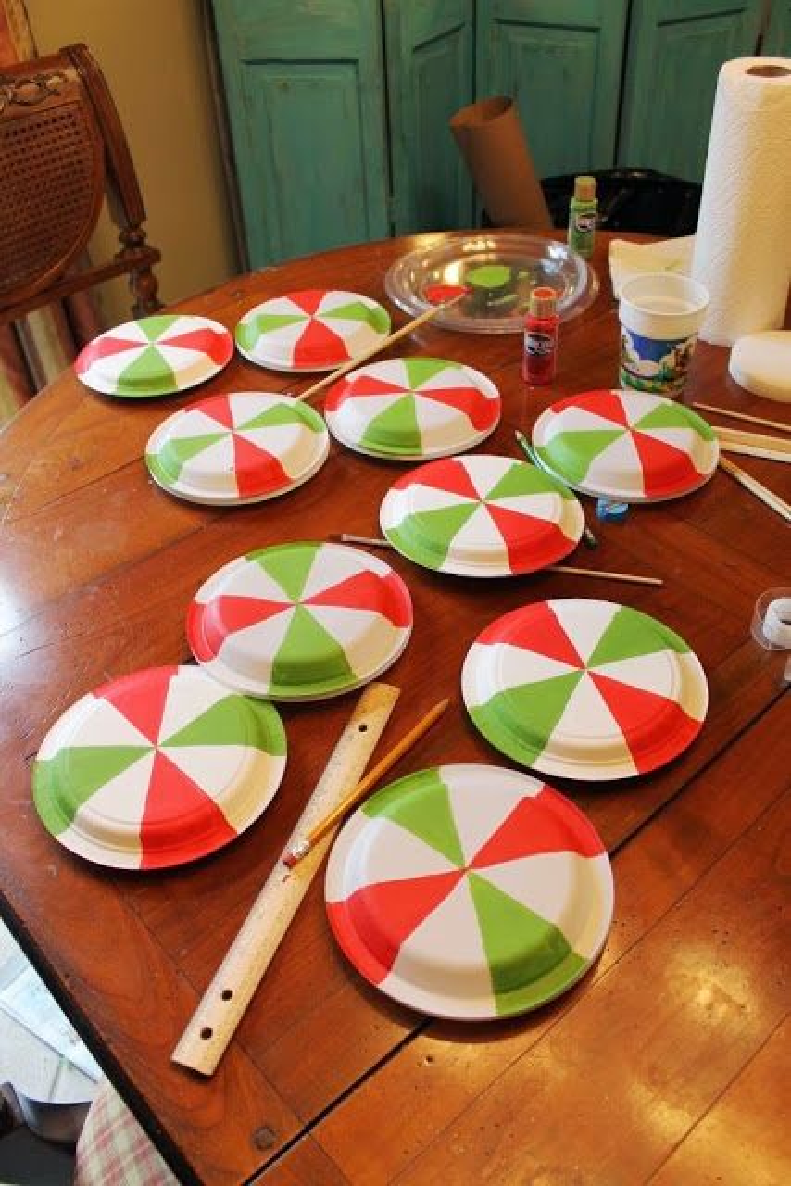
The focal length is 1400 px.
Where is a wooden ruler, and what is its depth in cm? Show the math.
Location: (282, 892)
Edges: (193, 1070), (386, 684)
Span in the image = sqrt((386 - 193)^2 + (1070 - 684)^2) = 432 px
Physical span: about 27.3 cm
Distance = focal length * physical span / span in the image = 1400 * 27.3 / 432 = 88.5 cm
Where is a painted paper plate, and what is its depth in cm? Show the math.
Location: (471, 892)
Edges: (326, 877), (612, 903)
Span in the image = sqrt((612 - 326)^2 + (903 - 877)^2) = 287 px
Physical span: about 18.1 cm
Distance = focal length * physical span / span in the image = 1400 * 18.1 / 287 = 88.3 cm
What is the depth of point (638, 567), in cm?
112.8
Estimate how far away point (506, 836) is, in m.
0.905
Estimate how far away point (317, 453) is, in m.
1.258
